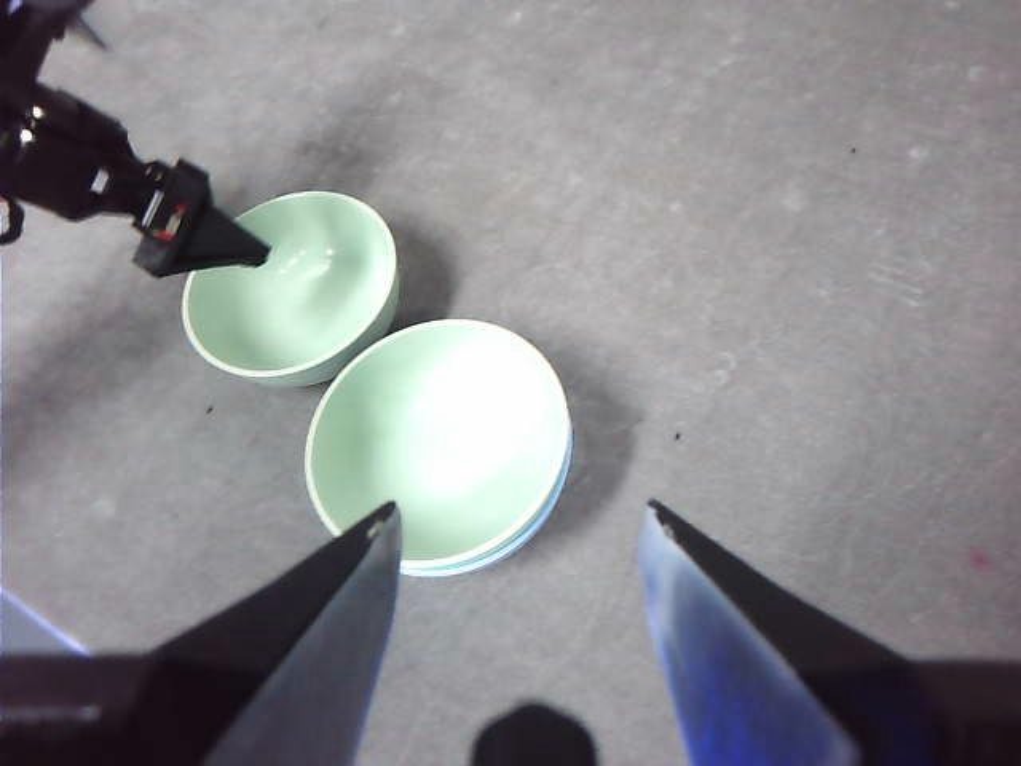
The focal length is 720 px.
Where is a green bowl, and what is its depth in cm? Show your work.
Position in the image: (281, 323)
Opposite edges: (219, 367), (374, 212)
Apparent span = √((374 − 219)² + (367 − 212)²) = 219 px
True span ≈ 13.5 cm
Depth = focal length × true span / apparent span = 720 × 13.5 / 219 = 44.4 cm
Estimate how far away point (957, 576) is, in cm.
35.7
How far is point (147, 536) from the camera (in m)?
0.438
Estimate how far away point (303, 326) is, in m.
0.483
